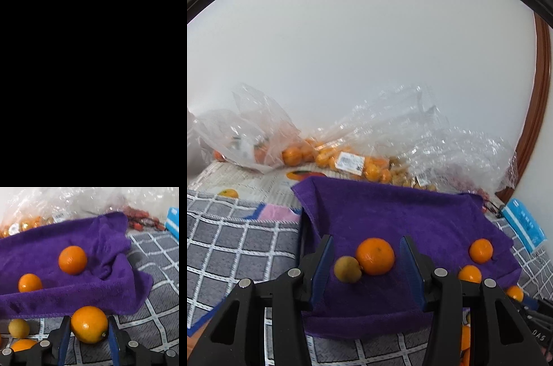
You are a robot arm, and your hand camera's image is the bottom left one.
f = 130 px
Let me know the depth of the yellowish fruit located at <18, 329>. Use mm. -> The yellowish fruit located at <18, 329> has a depth from the camera of 117 mm.
To grasp the orange located at <89, 327>, what opening width is needed? Use mm. -> The orange located at <89, 327> is approximately 32 mm in width.
When you look at this photo, can you tell me which of the two, the towel located at <45, 262> or the orange located at <89, 327>, is positioned farther away from the camera that took it? -> Checking the towel located at <45, 262> against the orange located at <89, 327>, the farther from the camera turns out to be the towel.
